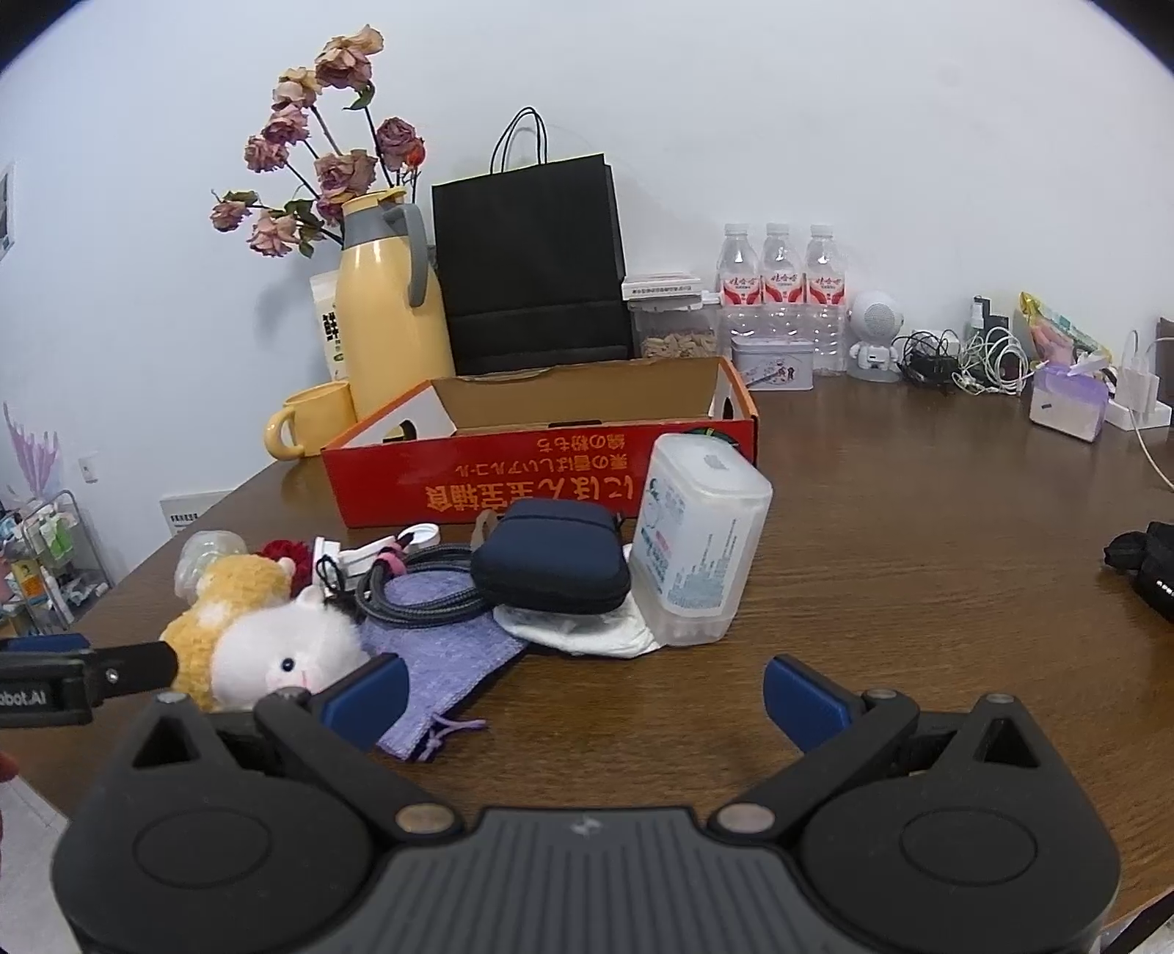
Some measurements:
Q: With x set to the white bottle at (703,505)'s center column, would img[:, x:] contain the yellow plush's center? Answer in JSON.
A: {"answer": "no"}
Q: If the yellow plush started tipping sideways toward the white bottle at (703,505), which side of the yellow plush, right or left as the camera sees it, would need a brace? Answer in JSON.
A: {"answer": "right"}
